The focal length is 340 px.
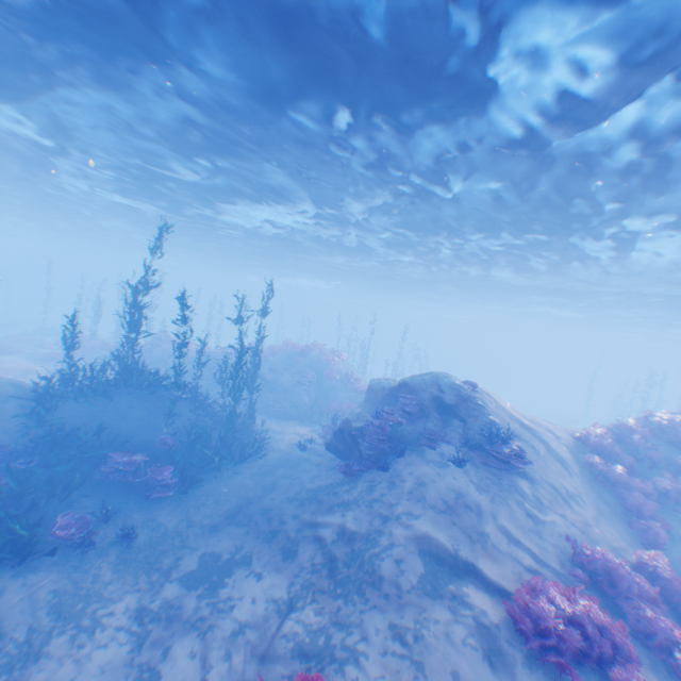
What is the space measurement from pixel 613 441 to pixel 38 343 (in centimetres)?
4399

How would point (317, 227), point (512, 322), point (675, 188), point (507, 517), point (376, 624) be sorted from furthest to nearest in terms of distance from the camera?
point (512, 322)
point (317, 227)
point (675, 188)
point (507, 517)
point (376, 624)

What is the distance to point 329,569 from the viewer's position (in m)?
7.93

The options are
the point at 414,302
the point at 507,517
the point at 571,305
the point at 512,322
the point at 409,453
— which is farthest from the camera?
the point at 512,322

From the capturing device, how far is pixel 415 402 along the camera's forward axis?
40.7 feet

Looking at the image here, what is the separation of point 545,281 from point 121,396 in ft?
99.6

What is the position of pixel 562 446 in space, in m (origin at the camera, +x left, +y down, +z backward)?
(-8.06, 3.85, -12.38)

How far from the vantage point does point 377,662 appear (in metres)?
6.02

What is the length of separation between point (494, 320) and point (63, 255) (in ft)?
309

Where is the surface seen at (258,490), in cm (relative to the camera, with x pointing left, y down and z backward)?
(275, 498, -1134)

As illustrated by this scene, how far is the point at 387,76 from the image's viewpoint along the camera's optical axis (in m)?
9.22

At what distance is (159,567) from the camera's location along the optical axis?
841cm

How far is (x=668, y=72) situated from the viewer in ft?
25.4

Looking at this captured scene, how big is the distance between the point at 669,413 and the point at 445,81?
53.7ft

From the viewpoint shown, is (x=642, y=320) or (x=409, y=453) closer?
(x=409, y=453)

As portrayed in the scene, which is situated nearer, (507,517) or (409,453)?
(507,517)

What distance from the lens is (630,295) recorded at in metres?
28.1

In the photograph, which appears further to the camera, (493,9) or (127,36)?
(127,36)

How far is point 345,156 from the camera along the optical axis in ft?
45.2

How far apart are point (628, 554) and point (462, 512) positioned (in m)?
4.92

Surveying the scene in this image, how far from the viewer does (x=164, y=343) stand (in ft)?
80.3

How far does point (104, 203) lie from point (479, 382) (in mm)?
73204

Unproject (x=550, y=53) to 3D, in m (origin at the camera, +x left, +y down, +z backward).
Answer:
(-4.80, -6.54, -7.77)
